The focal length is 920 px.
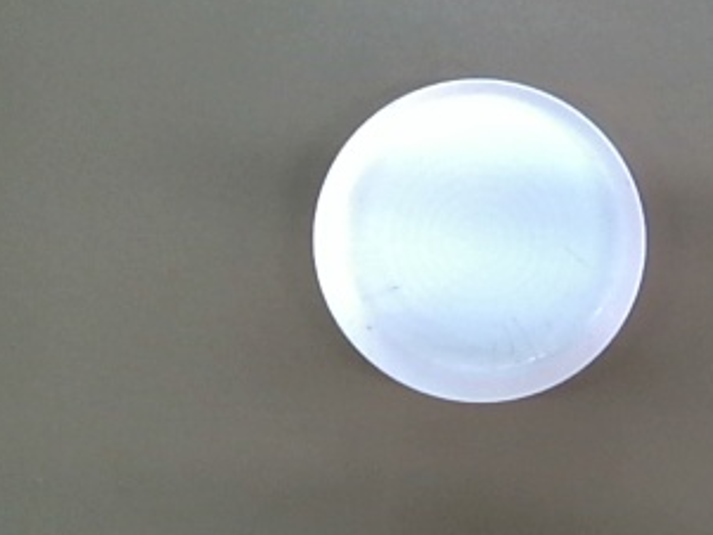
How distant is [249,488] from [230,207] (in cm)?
17.6

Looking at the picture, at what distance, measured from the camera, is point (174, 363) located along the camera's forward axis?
0.574 m

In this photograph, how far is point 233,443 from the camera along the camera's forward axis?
0.581 m

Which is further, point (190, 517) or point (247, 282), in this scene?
point (190, 517)

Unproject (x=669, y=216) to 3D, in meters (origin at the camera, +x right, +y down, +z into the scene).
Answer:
(0.177, -0.029, 0.499)

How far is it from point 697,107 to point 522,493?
254 mm

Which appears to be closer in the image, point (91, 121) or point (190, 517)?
point (91, 121)

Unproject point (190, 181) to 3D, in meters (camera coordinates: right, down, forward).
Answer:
(-0.091, -0.049, 0.544)

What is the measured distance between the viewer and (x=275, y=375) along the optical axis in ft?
1.853

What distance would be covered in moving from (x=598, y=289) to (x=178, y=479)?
283mm

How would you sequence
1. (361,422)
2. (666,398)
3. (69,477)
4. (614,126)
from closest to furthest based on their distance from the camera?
(614,126), (666,398), (361,422), (69,477)

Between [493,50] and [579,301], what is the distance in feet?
0.489

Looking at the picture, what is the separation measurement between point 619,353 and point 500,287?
8.1 centimetres

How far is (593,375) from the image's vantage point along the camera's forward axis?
0.530 m

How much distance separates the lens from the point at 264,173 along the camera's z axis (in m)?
0.536

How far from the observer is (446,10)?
495 millimetres

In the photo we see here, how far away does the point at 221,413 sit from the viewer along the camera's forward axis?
1.893 feet

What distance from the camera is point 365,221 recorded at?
52.5cm

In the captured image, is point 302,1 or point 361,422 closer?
point 302,1

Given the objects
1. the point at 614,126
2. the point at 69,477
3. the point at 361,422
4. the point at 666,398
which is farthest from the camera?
the point at 69,477

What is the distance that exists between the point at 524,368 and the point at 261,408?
0.528 ft

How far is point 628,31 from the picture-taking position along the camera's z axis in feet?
1.573

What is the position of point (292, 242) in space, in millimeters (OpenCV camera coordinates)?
(-35, -14, 543)
